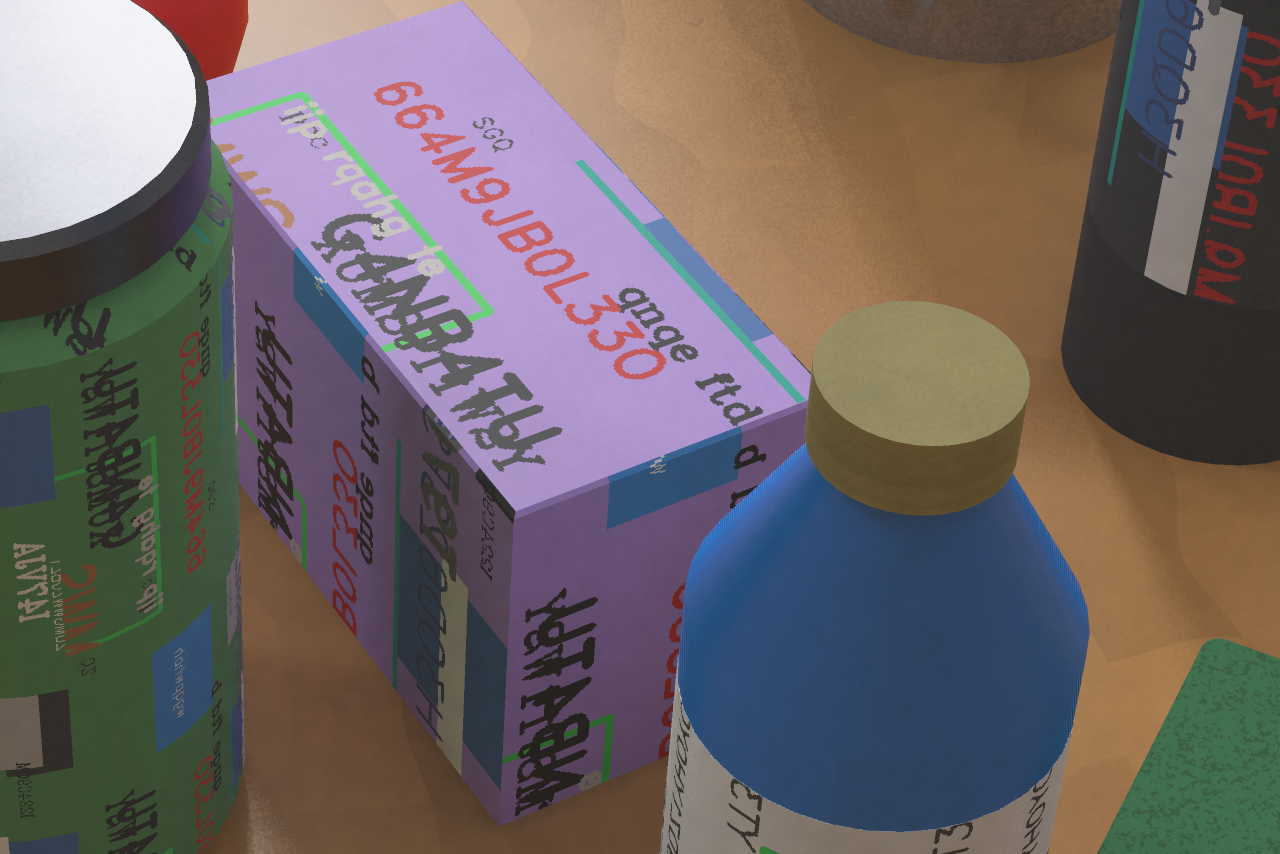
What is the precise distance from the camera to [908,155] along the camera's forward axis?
2.620ft

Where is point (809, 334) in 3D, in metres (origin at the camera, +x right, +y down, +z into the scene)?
(0.034, -0.019, 0.754)

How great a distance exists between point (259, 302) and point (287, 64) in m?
0.047

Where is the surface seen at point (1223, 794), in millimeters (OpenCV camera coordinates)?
(96, 61, 620)

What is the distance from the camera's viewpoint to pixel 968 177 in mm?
794

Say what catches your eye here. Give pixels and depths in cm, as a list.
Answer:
- box [486,394]: 62.2 cm

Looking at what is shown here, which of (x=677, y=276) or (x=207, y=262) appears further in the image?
(x=677, y=276)

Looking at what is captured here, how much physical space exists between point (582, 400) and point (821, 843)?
111mm

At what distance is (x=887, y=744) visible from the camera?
1.724ft

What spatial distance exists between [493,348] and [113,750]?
93mm

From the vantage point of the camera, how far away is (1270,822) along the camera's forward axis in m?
0.616

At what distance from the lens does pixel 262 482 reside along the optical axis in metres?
0.700

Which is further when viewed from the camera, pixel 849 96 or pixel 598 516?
pixel 849 96

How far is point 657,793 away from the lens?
66.1 cm

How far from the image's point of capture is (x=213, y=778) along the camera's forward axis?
63.0 centimetres

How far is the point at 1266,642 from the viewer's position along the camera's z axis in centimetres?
69.7

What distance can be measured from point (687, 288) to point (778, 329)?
4.38 inches

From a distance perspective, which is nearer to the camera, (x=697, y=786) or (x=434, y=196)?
(x=697, y=786)
